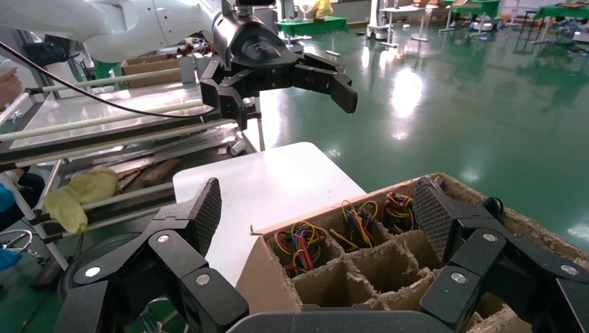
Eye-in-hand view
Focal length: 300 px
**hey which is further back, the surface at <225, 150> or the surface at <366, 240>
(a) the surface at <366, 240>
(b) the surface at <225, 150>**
b

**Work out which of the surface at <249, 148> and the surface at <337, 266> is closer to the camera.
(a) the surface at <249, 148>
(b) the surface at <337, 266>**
b

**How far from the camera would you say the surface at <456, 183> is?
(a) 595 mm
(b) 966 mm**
a

